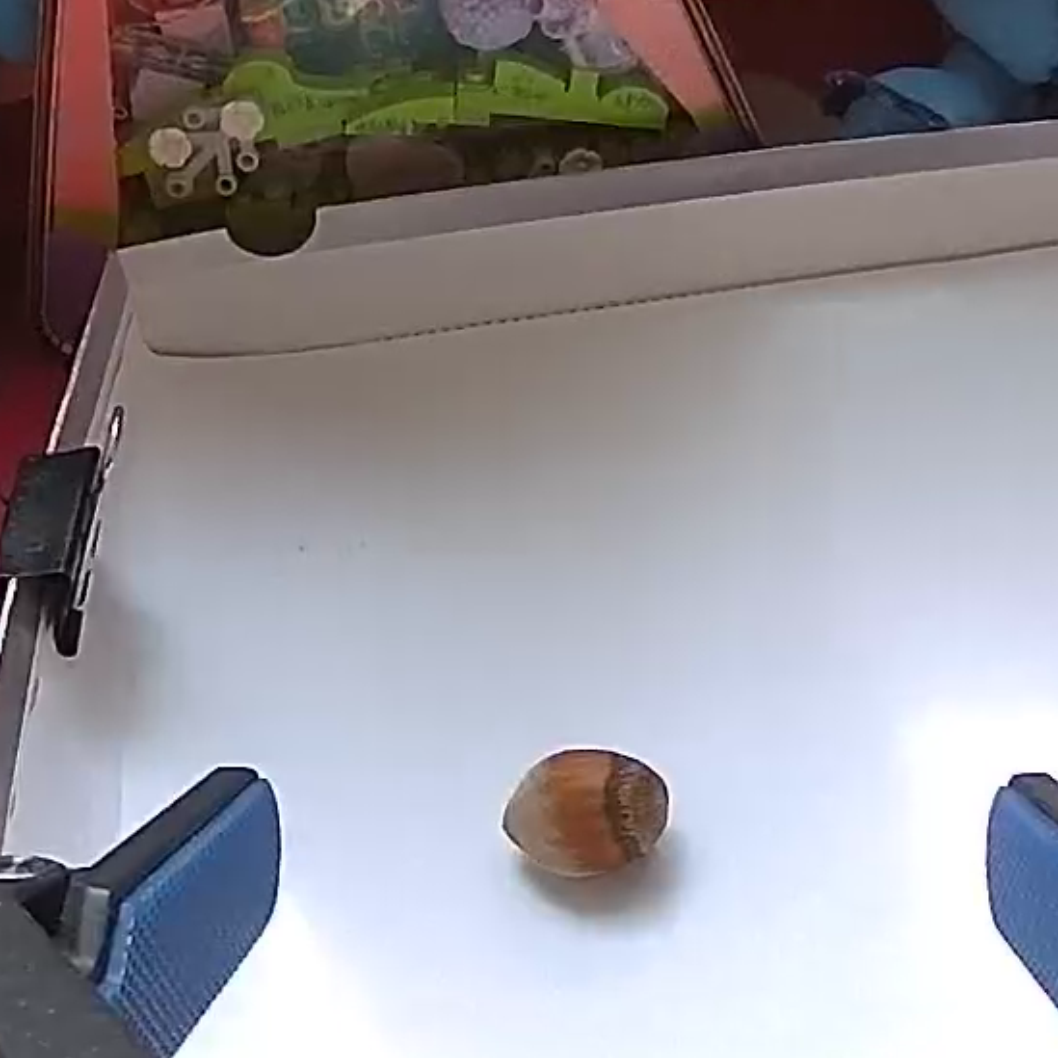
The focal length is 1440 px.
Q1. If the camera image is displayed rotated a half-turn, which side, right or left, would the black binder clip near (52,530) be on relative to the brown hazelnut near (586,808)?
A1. right

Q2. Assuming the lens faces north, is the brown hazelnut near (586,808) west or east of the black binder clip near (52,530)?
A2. east

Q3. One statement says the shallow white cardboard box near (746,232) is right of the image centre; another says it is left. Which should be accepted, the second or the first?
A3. the first

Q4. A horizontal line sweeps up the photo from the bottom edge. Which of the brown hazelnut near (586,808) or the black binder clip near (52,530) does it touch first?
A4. the brown hazelnut

